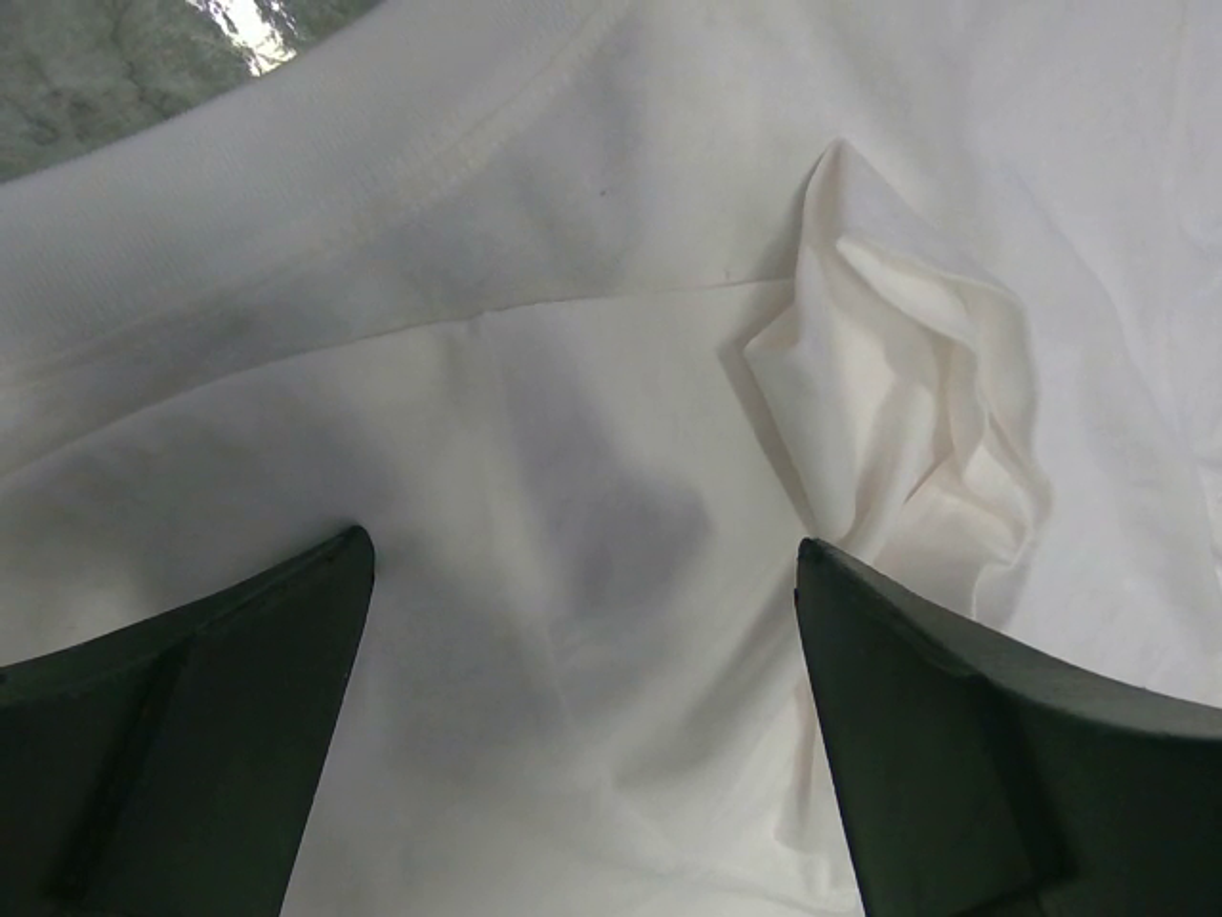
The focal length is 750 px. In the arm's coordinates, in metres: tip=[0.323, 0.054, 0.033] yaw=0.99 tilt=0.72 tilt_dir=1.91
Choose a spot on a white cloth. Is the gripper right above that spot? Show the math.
White cloth: pixel (587, 472)
Going straight down, the gripper lands at: (536, 513)
Gap right in the picture ≈ 0.013 m
Gap up in the picture ≈ 0.008 m
Picture right, in the arm's axes = (cos(yaw), sin(yaw)) = (cos(0.99), sin(0.99)) = (0.549, 0.836)
Picture up, in the arm's axes = (-sin(yaw), cos(yaw)) = (-0.836, 0.549)
Move = gap right × picture right + gap up × picture up = 0.013 × (0.549, 0.836) + 0.008 × (-0.836, 0.549) = (0.000, 0.015) m
Target = tip + move = (0.323, 0.054) + (0.000, 0.015) = (0.323, 0.069) m
Distance to move = √(0.000² + 0.015²) = 0.015 m
Lined up (within 0.02 m)? 0.015 < 0.02, so yes
